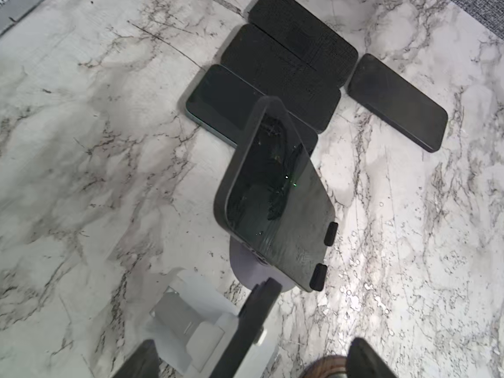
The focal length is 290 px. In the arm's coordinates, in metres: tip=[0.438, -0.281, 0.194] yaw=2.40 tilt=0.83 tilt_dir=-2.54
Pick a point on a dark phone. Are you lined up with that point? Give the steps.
Dark phone: pixel (224, 364)
Going straight down, the gripper lands at: (238, 350)
Offset right in the image ≈ -0.006 m
Offset up in the image ≈ -0.004 m
Image right, in the arm's axes = (cos(yaw), sin(yaw)) = (cos(2.40), sin(2.40)) = (-0.737, 0.675)
Image up, in the arm's axes = (-sin(yaw), cos(yaw)) = (-0.675, -0.737)
Move = offset right × image right + offset up × image up = -0.006 × (-0.737, 0.675) + (-0.004) × (-0.675, -0.737) = (0.007, -0.001) m
New position = tip + move = (0.438, -0.281) + (0.007, -0.001) = (0.445, -0.282) m
Length of the move = √(0.007² + (-0.001)²) = 0.007 m
Lined up (within 0.02 m)? 0.007 < 0.02, so yes
